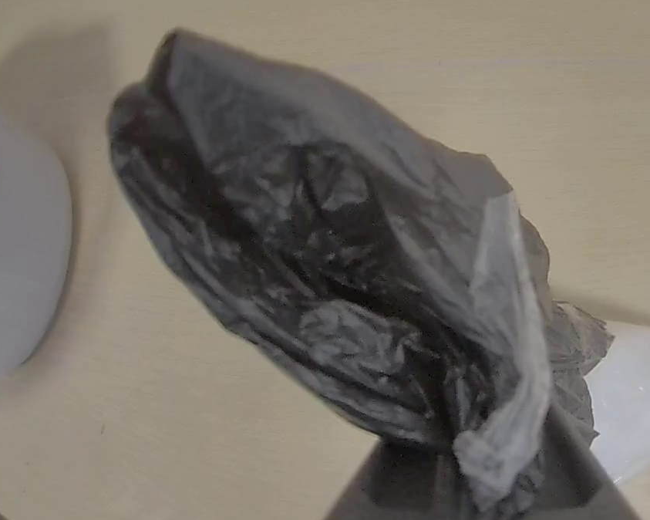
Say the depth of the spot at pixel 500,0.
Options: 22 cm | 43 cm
22 cm
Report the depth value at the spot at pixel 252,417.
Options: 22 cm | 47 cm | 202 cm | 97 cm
22 cm
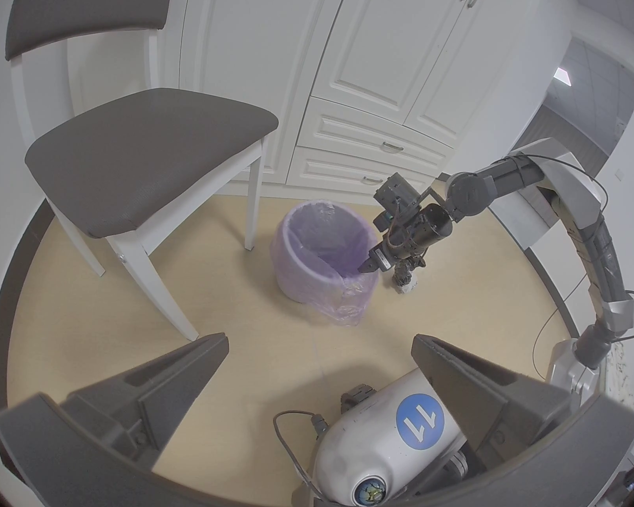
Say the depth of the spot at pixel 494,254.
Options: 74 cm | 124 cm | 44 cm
124 cm
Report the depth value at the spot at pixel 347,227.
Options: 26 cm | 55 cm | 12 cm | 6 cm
55 cm
